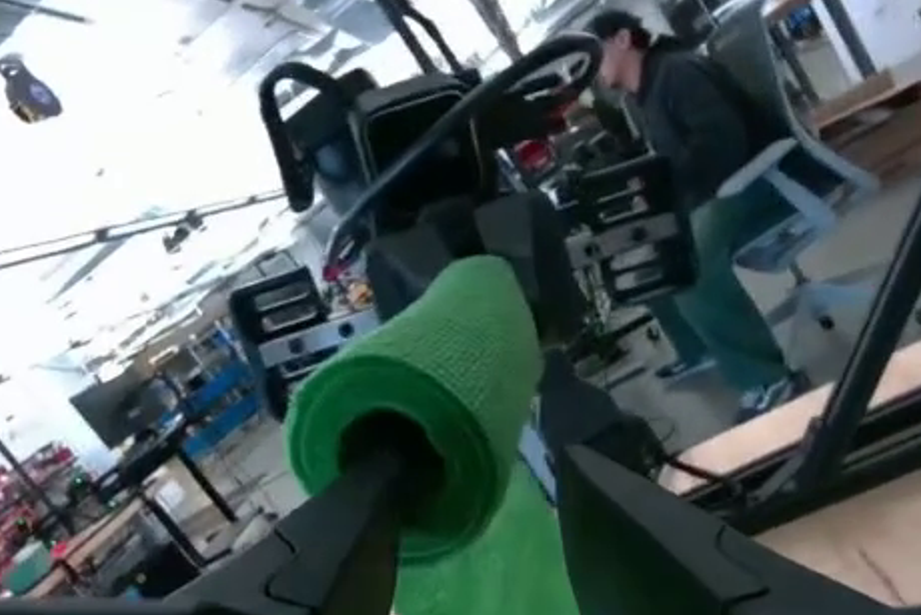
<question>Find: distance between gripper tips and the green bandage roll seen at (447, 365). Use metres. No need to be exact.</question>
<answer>Approximately 0.02 metres</answer>
